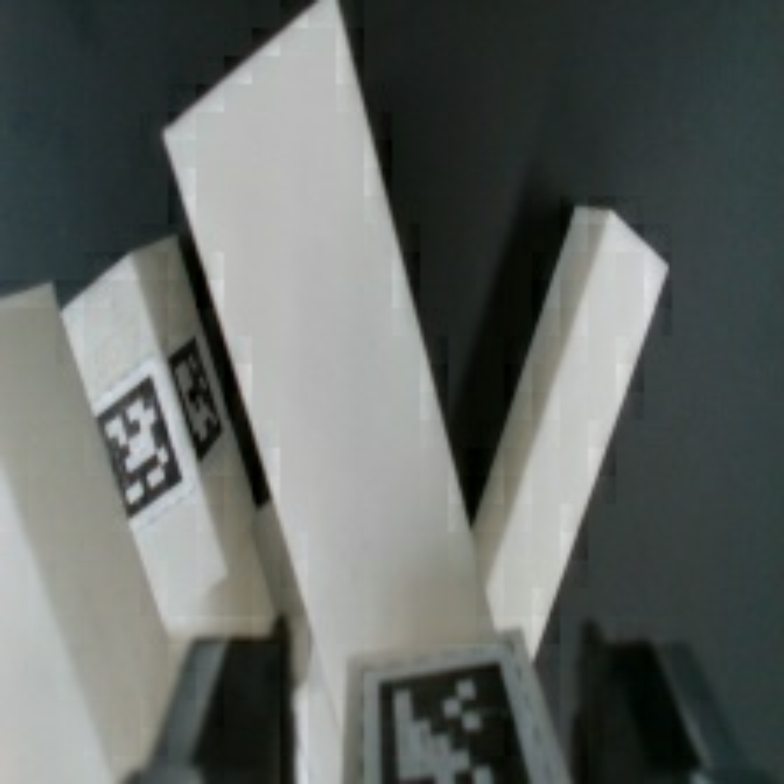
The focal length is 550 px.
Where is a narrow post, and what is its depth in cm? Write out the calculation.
Position in the image: (579, 421)
Endpoints: (509, 414), (605, 446)
Span in the image = sqrt((605 - 509)^2 + (446 - 414)^2) = 101 px
Actual span ≈ 3.2 cm
Depth = focal length * actual span / span in the image = 550 * 3.2 / 101 = 17.4 cm
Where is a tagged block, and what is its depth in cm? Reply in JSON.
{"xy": [148, 439], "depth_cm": 13.3}
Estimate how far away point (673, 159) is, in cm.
18.8
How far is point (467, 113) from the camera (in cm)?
18.4
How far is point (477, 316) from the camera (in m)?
0.191
